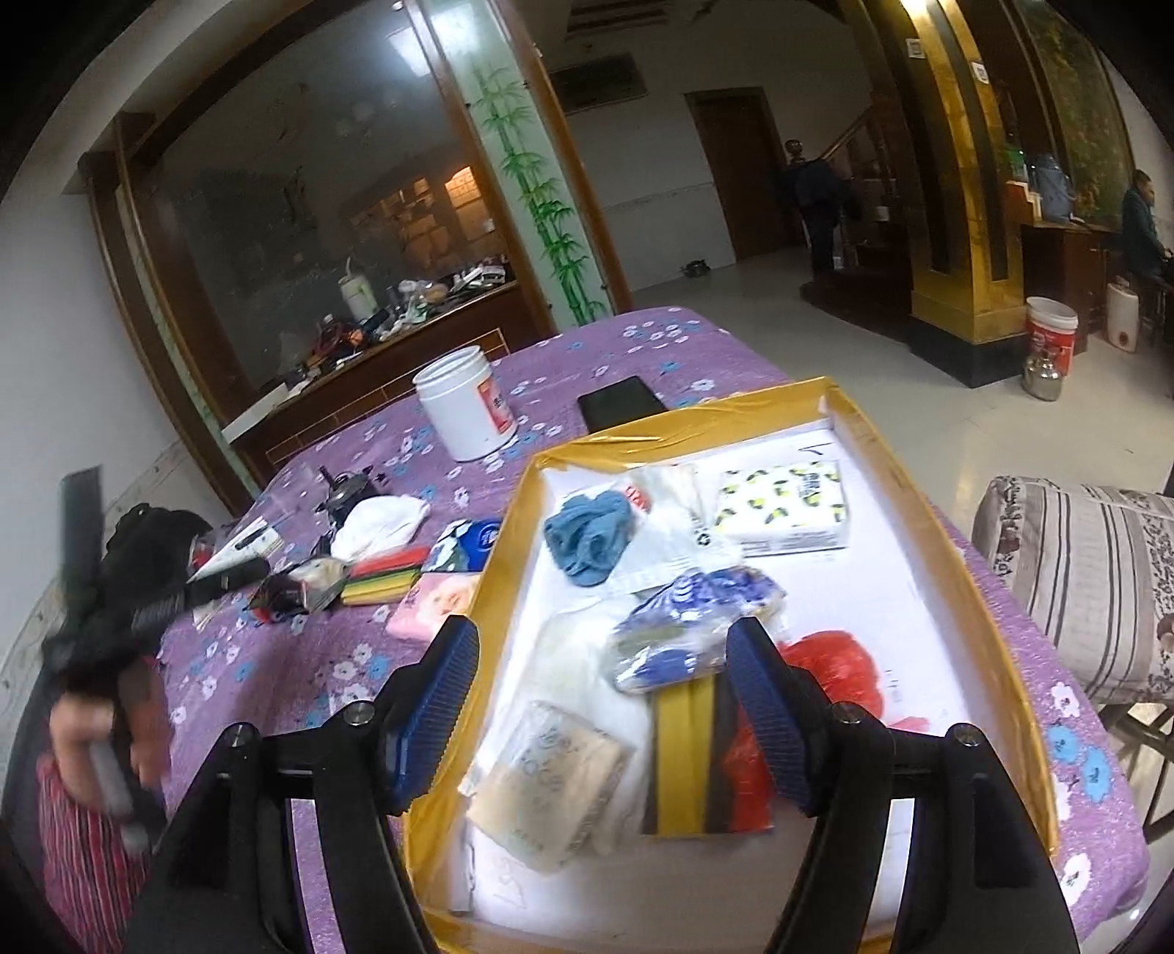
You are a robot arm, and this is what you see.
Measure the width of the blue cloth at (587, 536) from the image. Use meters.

0.058

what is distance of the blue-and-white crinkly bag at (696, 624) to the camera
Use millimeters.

174

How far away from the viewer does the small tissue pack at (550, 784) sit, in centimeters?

15.5

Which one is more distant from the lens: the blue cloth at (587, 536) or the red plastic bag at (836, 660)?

blue cloth

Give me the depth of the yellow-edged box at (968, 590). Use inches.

5.2

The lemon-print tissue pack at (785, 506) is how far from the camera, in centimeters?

22.8

